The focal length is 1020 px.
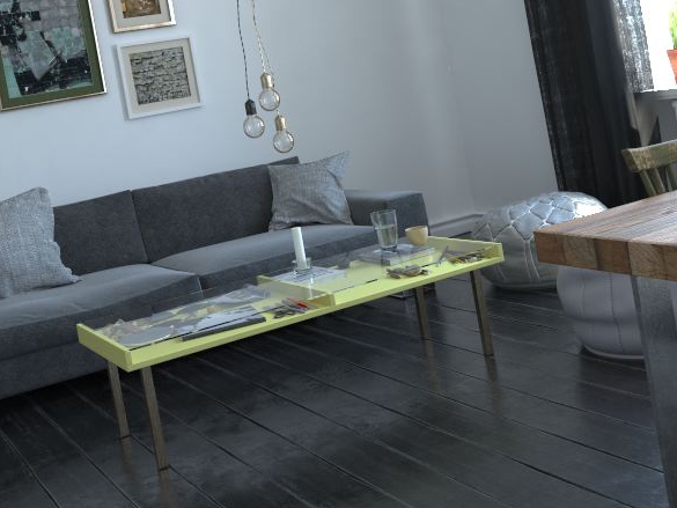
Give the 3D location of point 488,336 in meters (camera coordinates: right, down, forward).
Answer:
(0.55, 0.29, 3.78)

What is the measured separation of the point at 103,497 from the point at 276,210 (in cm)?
237

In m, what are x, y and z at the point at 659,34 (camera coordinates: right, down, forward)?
(1.63, -1.11, 5.07)

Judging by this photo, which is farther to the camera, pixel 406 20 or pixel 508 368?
pixel 406 20

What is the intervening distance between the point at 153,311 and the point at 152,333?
2.62 ft

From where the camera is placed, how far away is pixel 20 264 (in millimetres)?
4501

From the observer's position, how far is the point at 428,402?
341cm

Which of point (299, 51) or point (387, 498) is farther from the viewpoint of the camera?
point (299, 51)

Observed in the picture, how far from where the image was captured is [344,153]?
5.26 m

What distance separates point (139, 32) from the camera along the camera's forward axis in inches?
212

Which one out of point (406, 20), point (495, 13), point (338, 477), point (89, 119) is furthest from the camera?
point (406, 20)

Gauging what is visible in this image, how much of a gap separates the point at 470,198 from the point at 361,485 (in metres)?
3.82

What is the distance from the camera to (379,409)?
3.44m

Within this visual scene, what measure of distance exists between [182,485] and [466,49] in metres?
3.79

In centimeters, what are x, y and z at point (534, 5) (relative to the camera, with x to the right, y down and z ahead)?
(104, -131, 528)

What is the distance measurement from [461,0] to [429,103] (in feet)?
2.19

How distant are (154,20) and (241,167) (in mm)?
950

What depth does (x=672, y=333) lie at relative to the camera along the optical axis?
199 cm

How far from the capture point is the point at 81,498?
3121 mm

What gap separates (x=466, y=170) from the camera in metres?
6.43

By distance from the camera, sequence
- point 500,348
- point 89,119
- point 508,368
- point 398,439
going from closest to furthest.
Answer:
point 398,439 < point 508,368 < point 500,348 < point 89,119

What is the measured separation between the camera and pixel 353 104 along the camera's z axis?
6028 millimetres

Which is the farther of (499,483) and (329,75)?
(329,75)
